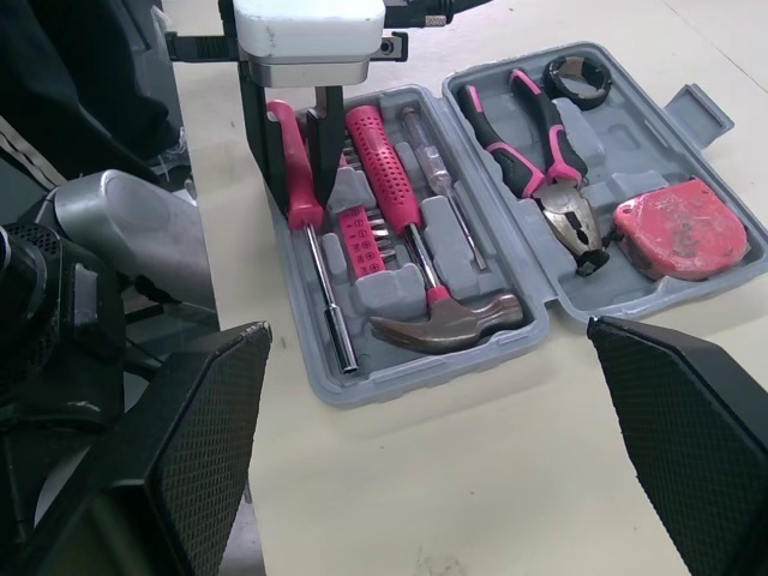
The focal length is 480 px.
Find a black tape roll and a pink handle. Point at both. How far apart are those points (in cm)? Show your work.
Black tape roll: at (580, 69), depth ≈ 33.3 cm
Pink handle: at (305, 213), depth ≈ 25.9 cm
Gap in the image plane ≈ 21.5 cm
Depth gap = 33.3 - 25.9 = 7.4 cm
Straight-line distance = √(gap in the image plane² + depth gap²) = √(21.5² + 7.4²) = 22.7 cm
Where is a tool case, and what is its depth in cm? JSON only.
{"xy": [639, 147], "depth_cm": 29.4}
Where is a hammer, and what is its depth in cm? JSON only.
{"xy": [454, 327], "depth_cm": 23.4}
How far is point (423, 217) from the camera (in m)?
0.273
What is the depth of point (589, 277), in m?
0.251
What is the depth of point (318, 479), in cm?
21.8
